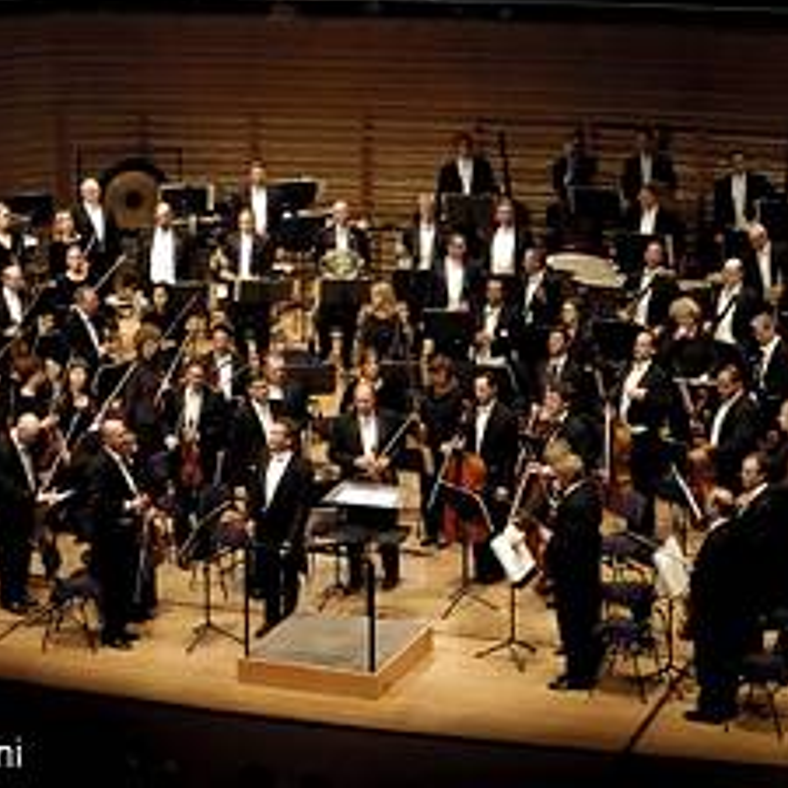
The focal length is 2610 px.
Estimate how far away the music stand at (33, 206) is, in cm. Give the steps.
Edges: (5, 203), (56, 206)
Real size ≈ 38.7 cm
Size in pixels = √((56 − 5)² + (206 − 203)²) = 51 px
Depth = focal length × real size / size in pixels = 2610 × 38.7 / 51 = 1980.5 cm
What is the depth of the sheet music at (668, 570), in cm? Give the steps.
Edges: (670, 535), (682, 599)
Real size ≈ 33.2 cm
Size in pixels = √((682 − 670)² + (599 − 535)²) = 65 px
Depth = focal length × real size / size in pixels = 2610 × 33.2 / 65 = 1333.1 cm
